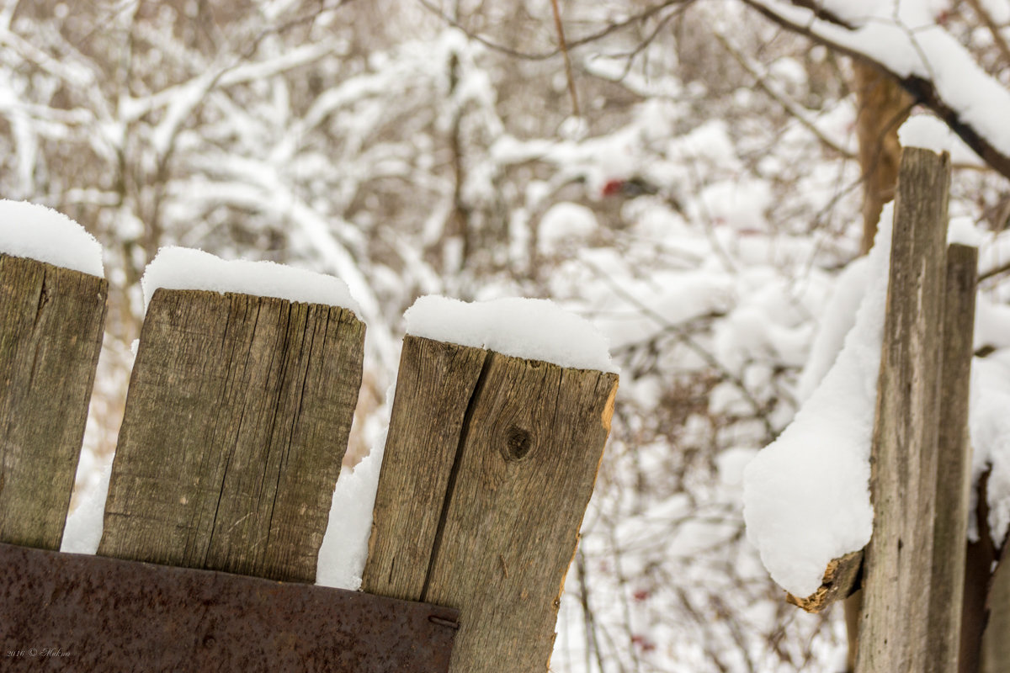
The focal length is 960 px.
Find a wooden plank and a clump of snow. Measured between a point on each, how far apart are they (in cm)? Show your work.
Wooden plank: pixel (233, 433), depth ≈ 52.9 cm
Clump of snow: pixel (822, 453), depth ≈ 63.6 cm
Gap across the image ≈ 36.0 cm
Depth gap = 63.6 − 52.9 = 10.7 cm
Straight-line distance = √(gap across the image² + depth gap²) = √(36.0² + 10.7²) = 37.6 cm
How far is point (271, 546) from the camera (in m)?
0.529
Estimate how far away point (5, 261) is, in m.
0.514
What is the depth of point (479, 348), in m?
0.543
